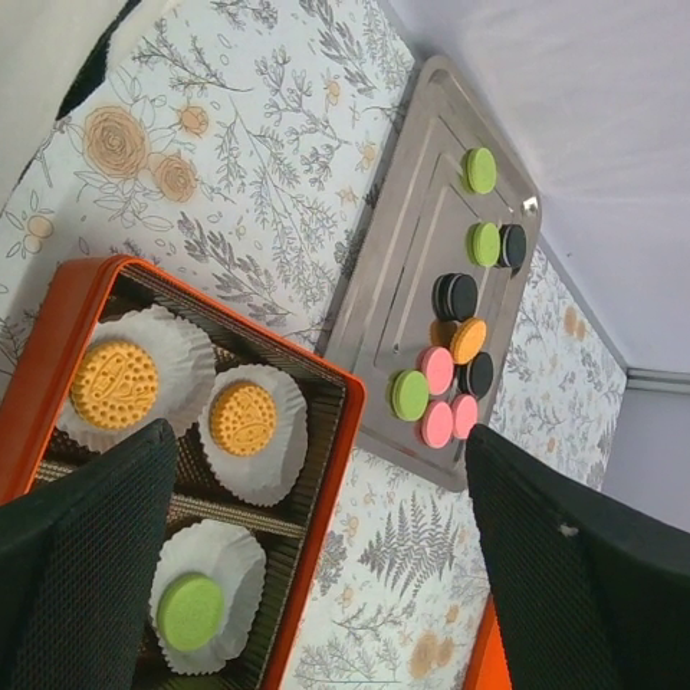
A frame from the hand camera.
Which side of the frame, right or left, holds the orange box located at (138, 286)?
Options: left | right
left
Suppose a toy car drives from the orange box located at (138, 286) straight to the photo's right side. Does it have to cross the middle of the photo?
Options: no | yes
yes
